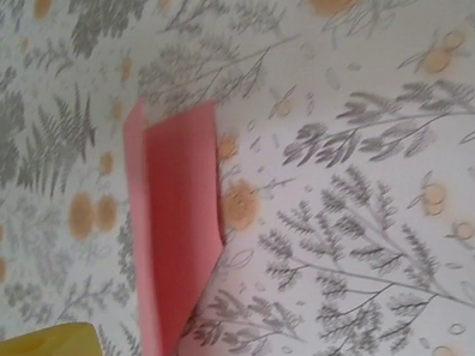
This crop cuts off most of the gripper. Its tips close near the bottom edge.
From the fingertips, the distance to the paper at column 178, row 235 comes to 233 mm.
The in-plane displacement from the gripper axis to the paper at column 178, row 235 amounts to 75 mm left and 105 mm down.
